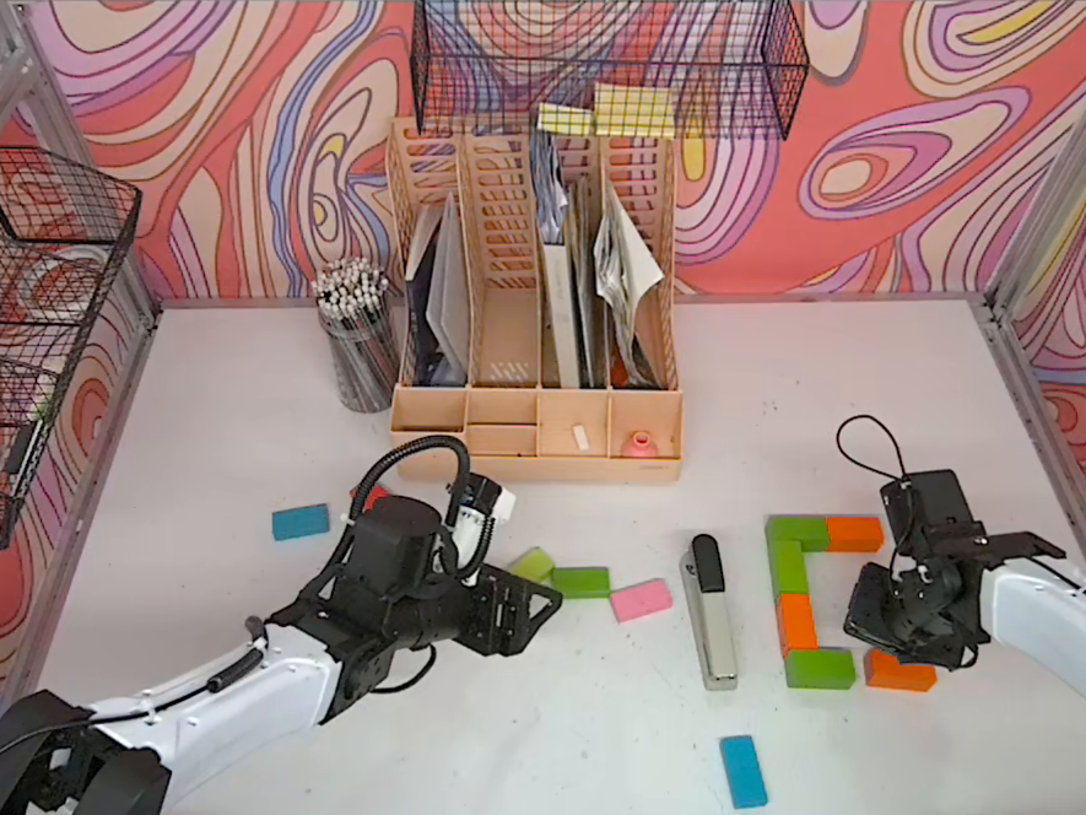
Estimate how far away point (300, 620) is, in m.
0.65
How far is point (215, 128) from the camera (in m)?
1.06
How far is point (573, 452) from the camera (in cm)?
103.3
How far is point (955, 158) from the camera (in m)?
1.11
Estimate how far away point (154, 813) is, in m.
0.44
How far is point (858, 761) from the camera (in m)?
0.86
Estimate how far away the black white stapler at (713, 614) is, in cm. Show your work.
Edges: (702, 534), (724, 693)
Actual size ≈ 15.6 cm
Size in pixels = sqrt((724 - 702)^2 + (693 - 534)^2) = 161 px
Focal length ≈ 900 px
Depth = focal length * actual size / size in pixels = 900 * 15.6 / 161 = 87.2 cm
